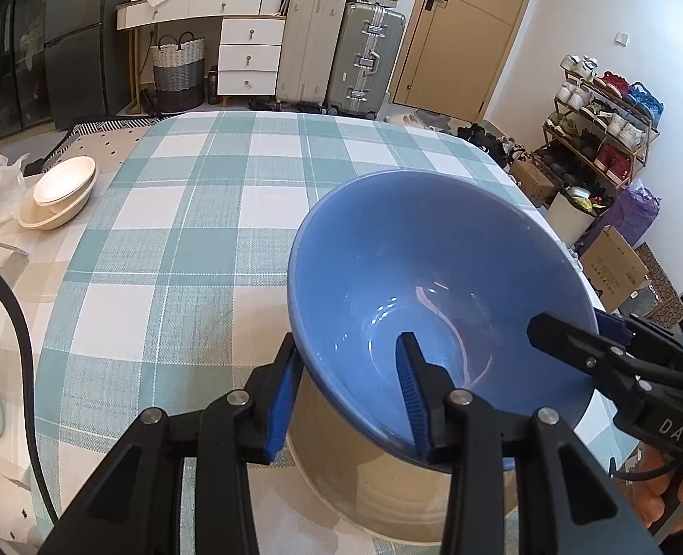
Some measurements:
The distance between the camera and the spot at (247, 260) comes out to 33.3 cm.
The scene depth at the spot at (240, 170) is 44.1 cm.
The spot at (425, 267) sits 22.7 cm from the camera.
From the viewpoint of this photo, the spot at (374, 100) is 196.0 cm away.
